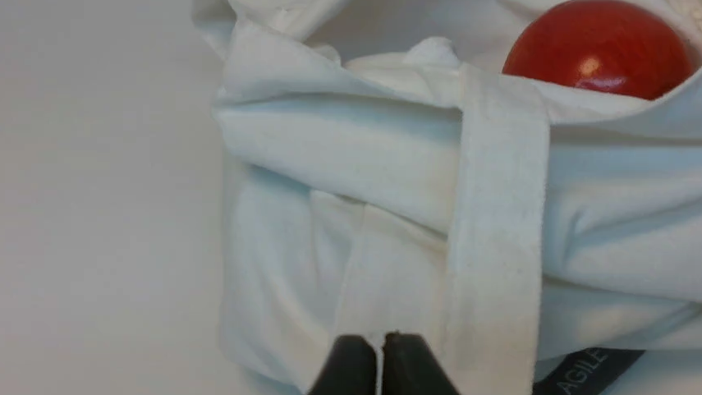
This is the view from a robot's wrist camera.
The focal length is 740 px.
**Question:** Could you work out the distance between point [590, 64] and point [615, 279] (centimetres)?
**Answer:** Around 8.9 centimetres.

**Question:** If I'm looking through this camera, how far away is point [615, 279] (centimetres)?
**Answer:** It's about 22.5 centimetres away.

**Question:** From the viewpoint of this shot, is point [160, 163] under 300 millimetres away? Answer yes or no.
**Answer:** No.

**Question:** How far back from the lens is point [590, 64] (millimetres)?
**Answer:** About 274 millimetres from the camera.

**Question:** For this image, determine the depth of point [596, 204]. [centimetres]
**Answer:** It's 21.7 centimetres away.

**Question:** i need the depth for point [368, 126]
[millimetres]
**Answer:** Roughly 205 millimetres from the viewpoint.

